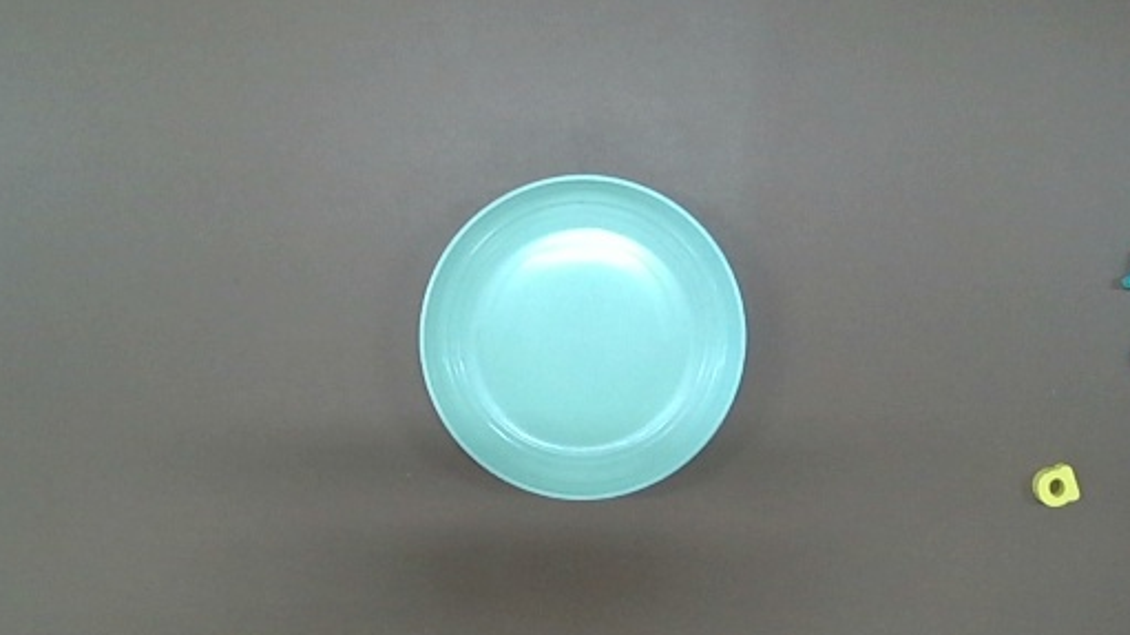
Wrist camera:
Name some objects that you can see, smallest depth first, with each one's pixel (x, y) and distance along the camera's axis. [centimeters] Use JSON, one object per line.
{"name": "light green plate", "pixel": [582, 337], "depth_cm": 54.0}
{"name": "yellow plastic letter", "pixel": [1055, 485], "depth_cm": 54.8}

